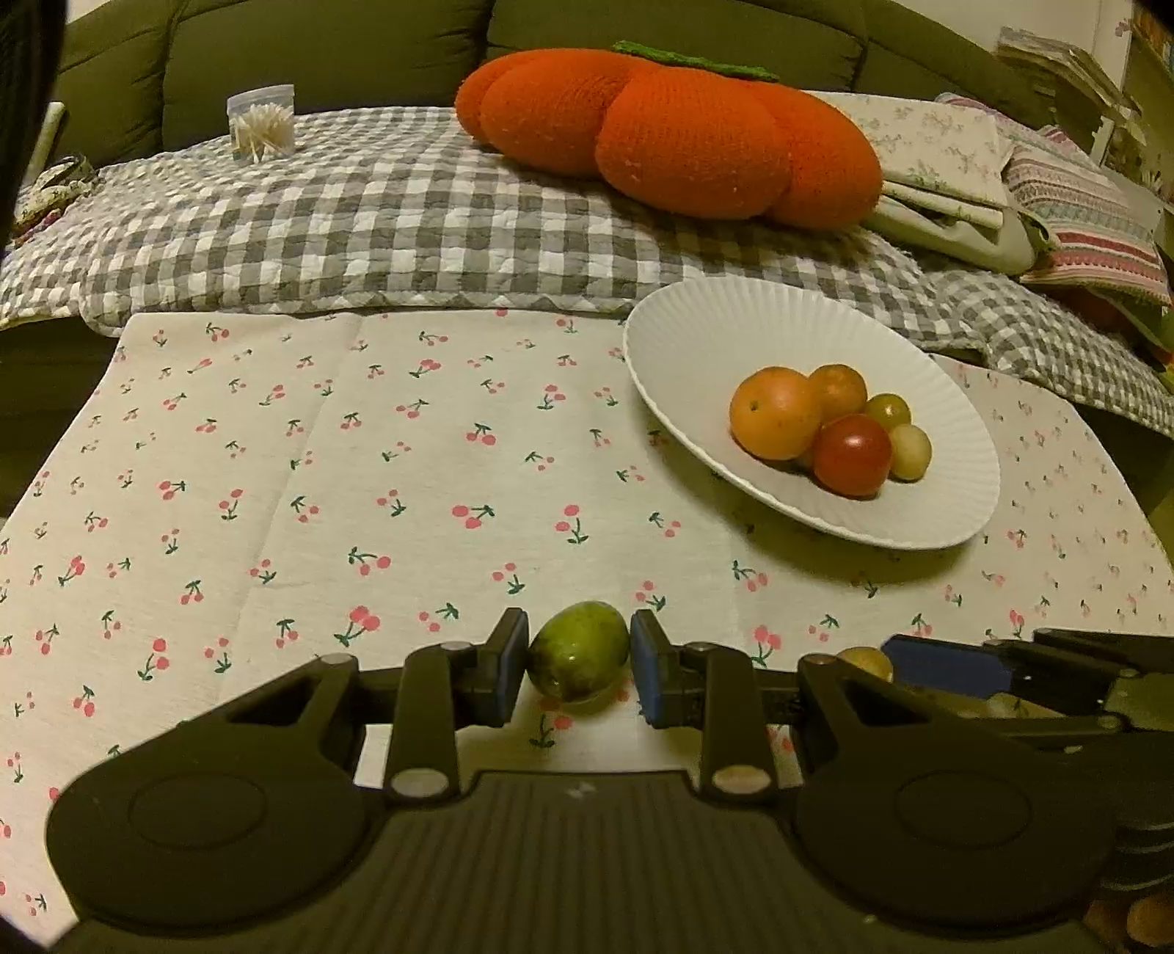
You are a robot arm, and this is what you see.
Q: Which of these is closer to the viewer: the red tomato at (853,448) or the white plate at (698,336)? Answer in a sentence.
A: Of the red tomato at (853,448) and the white plate at (698,336), nearest the camera position is the red tomato.
Q: Let me know whether the green fruit at (580,647) exceeds 6.1 centimetres in width.
A: No.
Q: How far into the scene is the green fruit at (580,647), counting from the camera? Answer in a sentence.
A: The distance from the camera to the green fruit at (580,647) is 13.9 centimetres.
